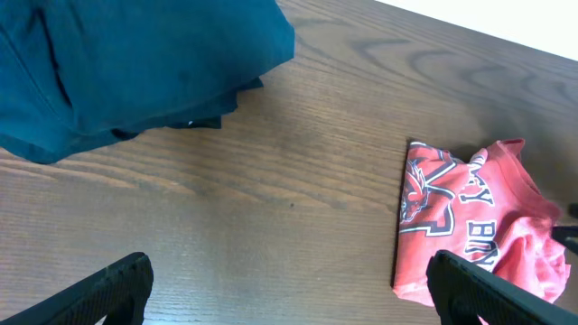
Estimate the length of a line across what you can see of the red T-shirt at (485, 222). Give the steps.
True size ≈ 19.0 cm
Edges: (400, 224), (554, 221)
Apparent size = √((554 - 400)² + (224 - 221)²) = 154 px
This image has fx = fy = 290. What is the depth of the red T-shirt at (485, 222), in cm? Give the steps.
Distance from the camera = focal length · true size / apparent size = 290 · 19.0 / 154 = 35.8 cm
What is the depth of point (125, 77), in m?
0.226
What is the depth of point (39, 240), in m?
0.277
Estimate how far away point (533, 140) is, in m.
0.501
